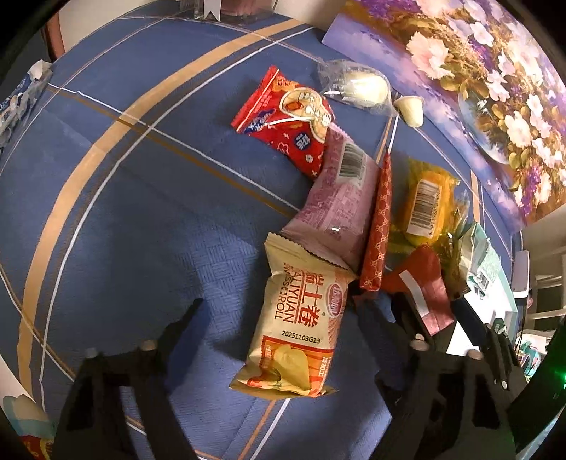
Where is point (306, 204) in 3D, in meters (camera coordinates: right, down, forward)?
(0.016, -0.025, 0.142)

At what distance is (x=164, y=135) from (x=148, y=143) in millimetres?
15

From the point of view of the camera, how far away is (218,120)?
159mm

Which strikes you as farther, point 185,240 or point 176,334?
point 185,240

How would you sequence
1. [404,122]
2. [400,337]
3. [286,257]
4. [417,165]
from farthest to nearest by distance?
[404,122]
[417,165]
[286,257]
[400,337]

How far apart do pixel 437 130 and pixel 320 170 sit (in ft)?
0.98

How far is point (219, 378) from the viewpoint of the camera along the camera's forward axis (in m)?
0.12

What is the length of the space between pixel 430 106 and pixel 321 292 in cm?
36.1

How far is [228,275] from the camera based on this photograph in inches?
5.45

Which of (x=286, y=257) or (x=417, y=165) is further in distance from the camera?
(x=417, y=165)

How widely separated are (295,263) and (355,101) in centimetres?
19.5

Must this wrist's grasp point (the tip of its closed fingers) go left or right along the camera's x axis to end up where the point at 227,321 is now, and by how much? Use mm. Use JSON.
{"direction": "left", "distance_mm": 36}

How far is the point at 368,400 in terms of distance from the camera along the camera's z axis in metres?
0.14

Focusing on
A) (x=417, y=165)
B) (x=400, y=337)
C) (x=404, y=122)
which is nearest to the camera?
(x=400, y=337)

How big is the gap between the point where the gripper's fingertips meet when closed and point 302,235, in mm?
41

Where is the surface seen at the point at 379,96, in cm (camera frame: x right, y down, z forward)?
(10.7, -16.2, 18.1)

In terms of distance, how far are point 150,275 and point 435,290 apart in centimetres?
20.9

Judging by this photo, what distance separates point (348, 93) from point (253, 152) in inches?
5.00

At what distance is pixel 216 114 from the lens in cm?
16.0

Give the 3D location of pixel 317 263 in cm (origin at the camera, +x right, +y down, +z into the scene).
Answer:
(2.1, 1.3, 13.1)

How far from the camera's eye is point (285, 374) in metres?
0.10

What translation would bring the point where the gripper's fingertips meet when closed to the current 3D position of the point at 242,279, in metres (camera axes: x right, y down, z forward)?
(-0.026, -0.011, 0.010)

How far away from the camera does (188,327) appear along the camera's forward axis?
0.281ft

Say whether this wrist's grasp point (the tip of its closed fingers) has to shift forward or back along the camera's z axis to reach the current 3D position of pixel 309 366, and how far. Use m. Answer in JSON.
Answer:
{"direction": "back", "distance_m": 0.028}

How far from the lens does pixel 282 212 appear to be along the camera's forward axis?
0.515 ft

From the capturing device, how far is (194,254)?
0.14 m

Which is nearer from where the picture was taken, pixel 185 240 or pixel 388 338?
pixel 388 338
